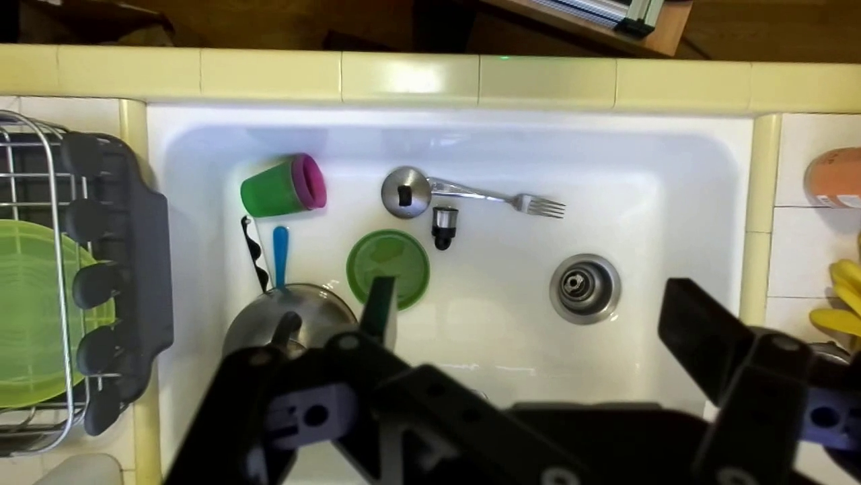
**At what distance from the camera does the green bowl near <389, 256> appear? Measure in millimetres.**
around 726 millimetres

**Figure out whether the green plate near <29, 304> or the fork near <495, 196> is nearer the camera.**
the green plate

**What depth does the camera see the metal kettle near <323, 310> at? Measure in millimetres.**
around 706 millimetres

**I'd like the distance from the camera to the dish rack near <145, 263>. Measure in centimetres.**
around 55.3 centimetres

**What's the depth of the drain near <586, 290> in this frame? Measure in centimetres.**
around 76.9 centimetres

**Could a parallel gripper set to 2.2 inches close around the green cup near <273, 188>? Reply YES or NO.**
NO

